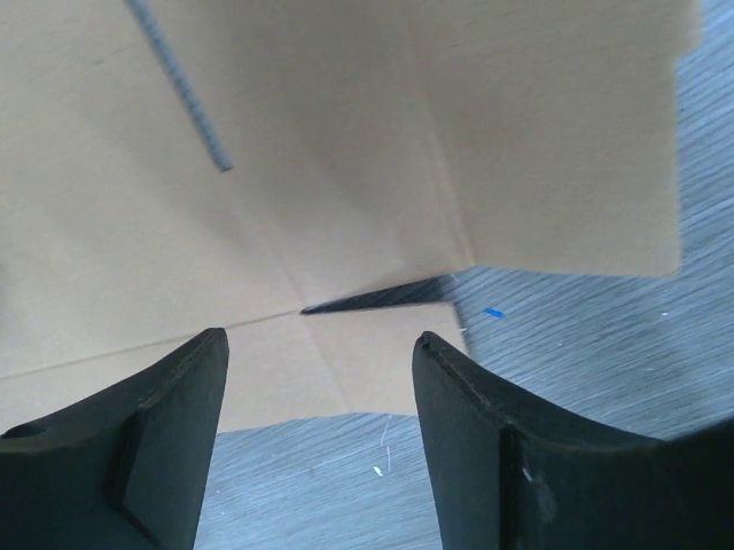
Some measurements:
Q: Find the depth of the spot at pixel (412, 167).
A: 0.152 m
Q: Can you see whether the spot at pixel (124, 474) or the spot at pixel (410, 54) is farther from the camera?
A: the spot at pixel (410, 54)
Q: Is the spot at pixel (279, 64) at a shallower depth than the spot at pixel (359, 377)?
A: yes
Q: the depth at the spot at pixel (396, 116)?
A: 0.143 m
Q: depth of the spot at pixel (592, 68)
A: 0.133 m
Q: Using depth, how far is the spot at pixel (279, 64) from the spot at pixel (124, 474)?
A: 0.111 m
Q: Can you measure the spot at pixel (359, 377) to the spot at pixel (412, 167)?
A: 0.096 m
